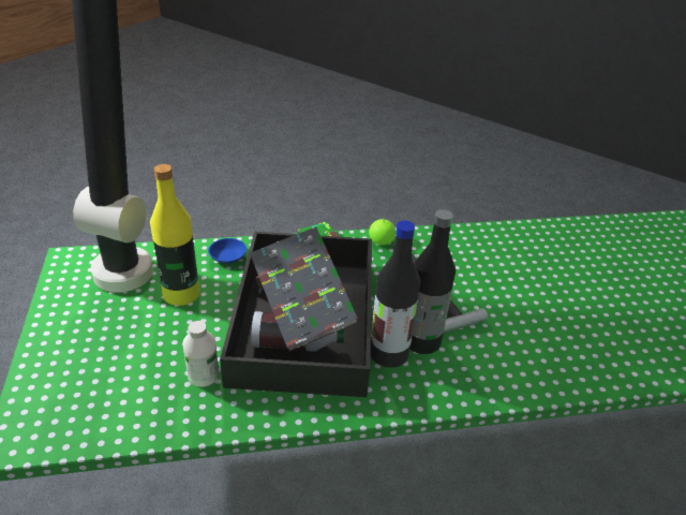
Is distance camera to the bottle seen at [433, 287] smaller than 200 centimetres? Answer yes or no.
Yes
In three-dimensional space, how far apart are the spot at pixel [250, 265] and the bottle seen at [433, 287]? Roughly is fine. Say it as you would aloud.
Forty-one centimetres
Judge whether the spot at pixel [467, 254] lies more than 300 centimetres away from the camera. Answer yes or no.
No
Would you say the spot at pixel [102, 446] or the spot at pixel [250, 265] is farther from the camera?
The spot at pixel [250, 265]
How far away does the spot at pixel [303, 349] sit from the point where this was shot? Roughly is fine. Say it as you would aloud.
One hundred seventeen centimetres
